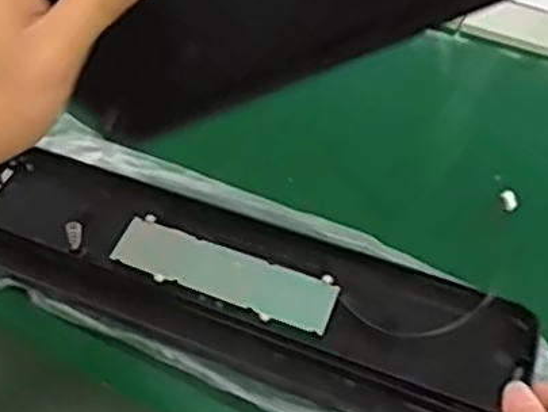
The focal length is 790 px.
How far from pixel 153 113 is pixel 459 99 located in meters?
0.281

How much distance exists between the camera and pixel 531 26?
665mm

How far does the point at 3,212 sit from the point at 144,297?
12.4cm

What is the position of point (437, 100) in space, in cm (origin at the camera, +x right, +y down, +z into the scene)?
(11.6, -7.7, 60.8)

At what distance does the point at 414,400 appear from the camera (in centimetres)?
46.2

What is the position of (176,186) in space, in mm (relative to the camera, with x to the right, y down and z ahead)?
(-68, -14, 540)

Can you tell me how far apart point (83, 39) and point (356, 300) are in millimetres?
255

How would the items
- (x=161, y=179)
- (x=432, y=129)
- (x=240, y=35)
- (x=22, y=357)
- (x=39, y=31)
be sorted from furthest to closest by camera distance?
1. (x=432, y=129)
2. (x=161, y=179)
3. (x=22, y=357)
4. (x=240, y=35)
5. (x=39, y=31)

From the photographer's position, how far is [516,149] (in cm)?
60.1

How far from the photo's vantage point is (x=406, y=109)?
60.6 centimetres

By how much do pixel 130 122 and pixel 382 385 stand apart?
0.678 ft

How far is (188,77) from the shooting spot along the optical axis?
380mm

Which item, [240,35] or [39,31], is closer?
[39,31]

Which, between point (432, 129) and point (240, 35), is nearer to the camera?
point (240, 35)

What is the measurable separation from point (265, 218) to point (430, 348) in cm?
12.9

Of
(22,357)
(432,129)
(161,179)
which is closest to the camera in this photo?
(22,357)

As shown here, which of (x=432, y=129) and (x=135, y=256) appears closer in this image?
(x=135, y=256)

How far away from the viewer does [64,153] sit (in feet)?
1.808

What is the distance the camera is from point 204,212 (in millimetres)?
530

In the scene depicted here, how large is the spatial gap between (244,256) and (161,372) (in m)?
0.096

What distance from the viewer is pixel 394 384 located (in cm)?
46.9

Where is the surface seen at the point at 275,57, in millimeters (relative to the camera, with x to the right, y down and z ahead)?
(-1, -67, 359)

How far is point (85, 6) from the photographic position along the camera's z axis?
31.1cm
